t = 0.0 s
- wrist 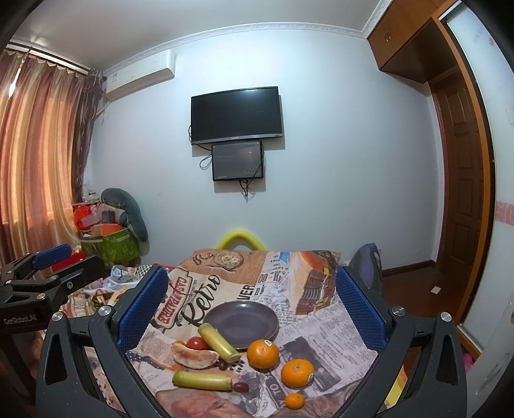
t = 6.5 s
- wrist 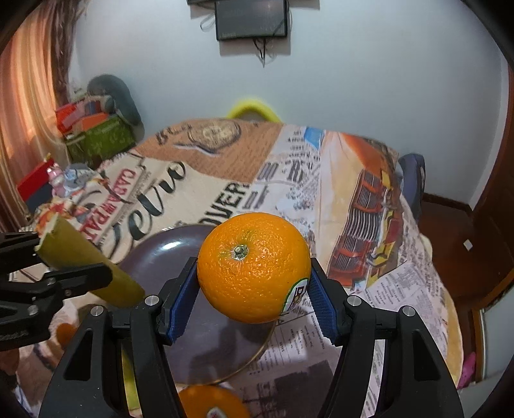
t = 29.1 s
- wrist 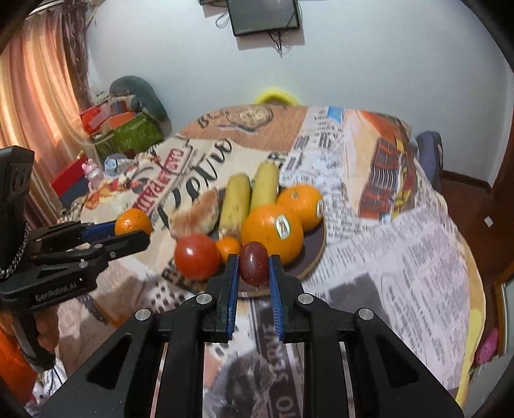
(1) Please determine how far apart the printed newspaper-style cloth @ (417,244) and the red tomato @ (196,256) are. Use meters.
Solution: Close to 0.28 m.
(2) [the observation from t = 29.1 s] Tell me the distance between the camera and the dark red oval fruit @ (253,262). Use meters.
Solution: Close to 0.11 m.
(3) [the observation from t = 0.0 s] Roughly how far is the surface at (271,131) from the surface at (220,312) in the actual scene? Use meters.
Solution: About 1.31 m.
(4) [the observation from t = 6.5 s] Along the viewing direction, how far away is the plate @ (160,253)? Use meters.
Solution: 0.23 m from the camera.
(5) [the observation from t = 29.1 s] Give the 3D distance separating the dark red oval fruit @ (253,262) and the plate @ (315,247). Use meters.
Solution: About 0.14 m apart.
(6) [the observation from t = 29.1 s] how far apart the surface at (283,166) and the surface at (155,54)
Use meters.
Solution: My estimate is 1.52 m.
